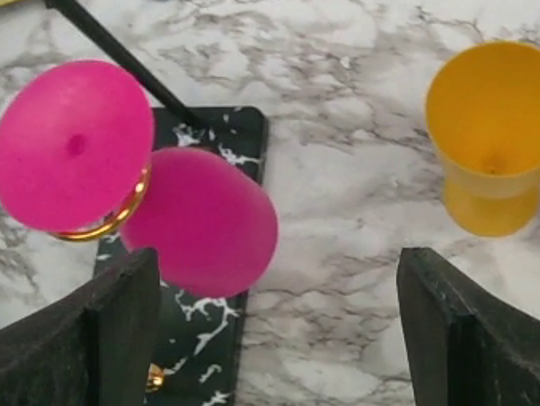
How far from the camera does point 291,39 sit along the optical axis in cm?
58.9

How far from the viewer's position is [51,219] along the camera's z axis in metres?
0.254

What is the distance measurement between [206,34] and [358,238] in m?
0.260

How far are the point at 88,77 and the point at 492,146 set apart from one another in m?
0.254

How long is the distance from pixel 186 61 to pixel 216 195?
31.4 cm

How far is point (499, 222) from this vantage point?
0.483 m

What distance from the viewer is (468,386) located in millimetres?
91

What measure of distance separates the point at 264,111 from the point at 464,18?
197 millimetres

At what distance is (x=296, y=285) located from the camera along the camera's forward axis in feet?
1.711

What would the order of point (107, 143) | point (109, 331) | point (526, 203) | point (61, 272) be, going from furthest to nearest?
1. point (61, 272)
2. point (526, 203)
3. point (107, 143)
4. point (109, 331)

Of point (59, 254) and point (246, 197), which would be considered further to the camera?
point (59, 254)

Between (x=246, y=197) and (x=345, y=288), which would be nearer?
(x=246, y=197)

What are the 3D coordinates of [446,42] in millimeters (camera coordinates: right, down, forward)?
(156, -142, 542)

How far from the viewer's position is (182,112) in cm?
55.1

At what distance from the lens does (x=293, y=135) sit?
0.561 metres

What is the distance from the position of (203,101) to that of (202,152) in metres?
0.256

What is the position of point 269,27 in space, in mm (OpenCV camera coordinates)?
(0, -168, 600)

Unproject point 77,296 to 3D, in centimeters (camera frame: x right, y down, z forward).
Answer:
(-3.4, 1.6, 11.4)

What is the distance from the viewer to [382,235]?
511mm

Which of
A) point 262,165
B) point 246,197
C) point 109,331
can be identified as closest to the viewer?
point 109,331

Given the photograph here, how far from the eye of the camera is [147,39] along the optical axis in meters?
0.640

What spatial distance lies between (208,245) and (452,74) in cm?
17.2

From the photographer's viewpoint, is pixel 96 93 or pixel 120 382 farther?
pixel 96 93
